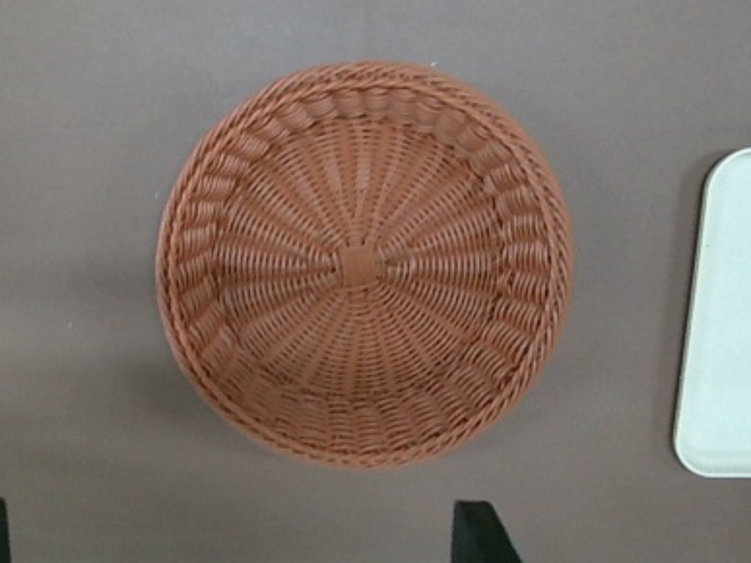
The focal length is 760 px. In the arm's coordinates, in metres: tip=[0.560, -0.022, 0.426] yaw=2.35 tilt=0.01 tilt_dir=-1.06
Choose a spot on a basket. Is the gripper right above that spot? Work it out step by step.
Basket: pixel (365, 261)
Where the gripper would land: (279, 250)
Gap right in the image ~ 0.065 m
Gap up in the image ~ -0.009 m
Image right, in the arm's axes = (cos(yaw), sin(yaw)) = (cos(2.35), sin(2.35)) = (-0.703, 0.711)
Image up, in the arm's axes = (-sin(yaw), cos(yaw)) = (-0.711, -0.703)
Move = gap right * image right + gap up * image up = 0.065 * (-0.703, 0.711) + (-0.009) * (-0.711, -0.703) = (-0.039, 0.053) m
Target = tip + move = (0.560, -0.022) + (-0.039, 0.053) = (0.521, 0.031) m
Length of the move = sqrt((-0.039)**2 + 0.053**2) = 0.066 m
Lined up (within 0.02 m)? 0.066 >= 0.02, so no
